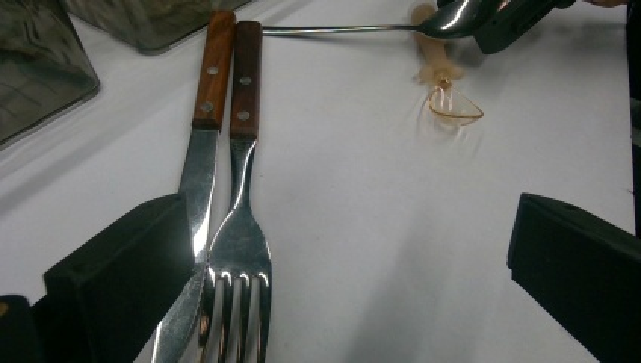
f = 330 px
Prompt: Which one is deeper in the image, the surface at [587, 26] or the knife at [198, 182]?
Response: the surface at [587, 26]

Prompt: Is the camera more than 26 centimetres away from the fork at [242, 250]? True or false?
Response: false

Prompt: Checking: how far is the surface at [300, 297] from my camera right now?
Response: 12 centimetres

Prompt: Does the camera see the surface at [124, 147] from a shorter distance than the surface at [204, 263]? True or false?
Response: false

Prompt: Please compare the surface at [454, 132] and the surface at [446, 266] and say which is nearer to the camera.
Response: the surface at [446, 266]

